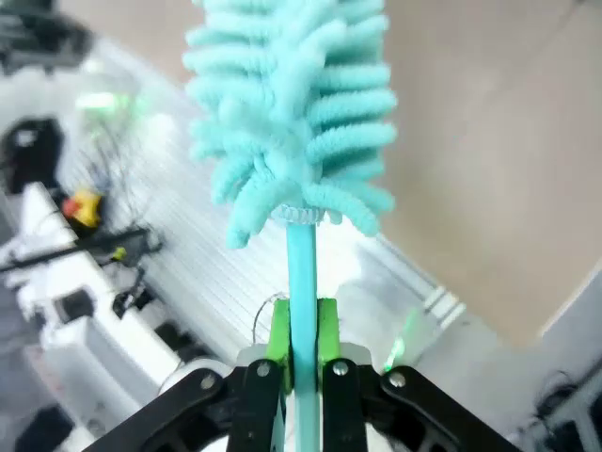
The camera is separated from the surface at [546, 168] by 31.0 cm.
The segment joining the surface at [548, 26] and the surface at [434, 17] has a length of 14.7 cm.
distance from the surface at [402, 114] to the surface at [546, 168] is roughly 18.2 cm
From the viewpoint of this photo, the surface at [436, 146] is 35.7 cm away.
